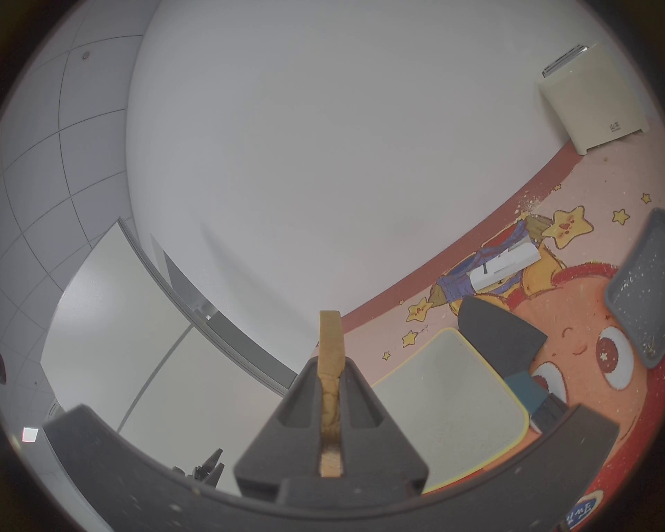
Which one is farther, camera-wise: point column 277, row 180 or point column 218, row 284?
point column 218, row 284
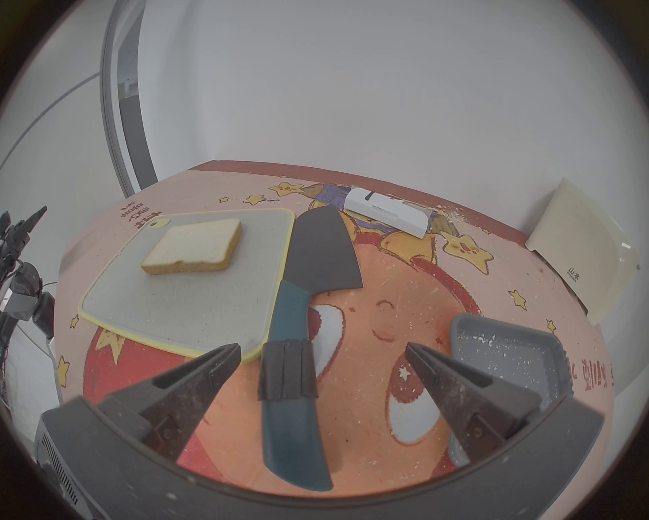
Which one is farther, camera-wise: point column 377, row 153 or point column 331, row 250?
point column 377, row 153
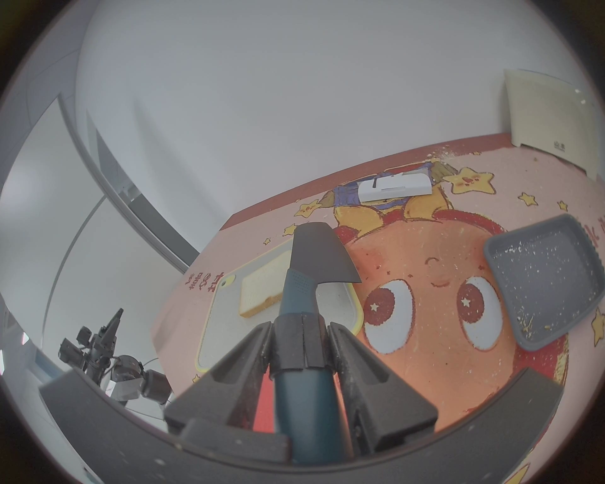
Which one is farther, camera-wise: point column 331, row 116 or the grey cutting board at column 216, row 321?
point column 331, row 116
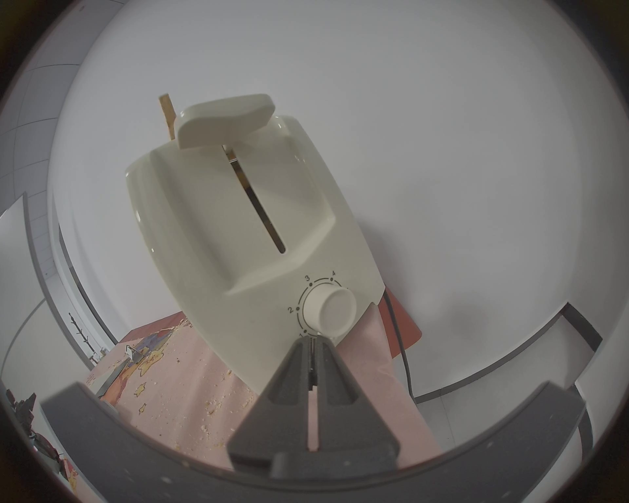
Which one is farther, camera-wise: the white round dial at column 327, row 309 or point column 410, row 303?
point column 410, row 303
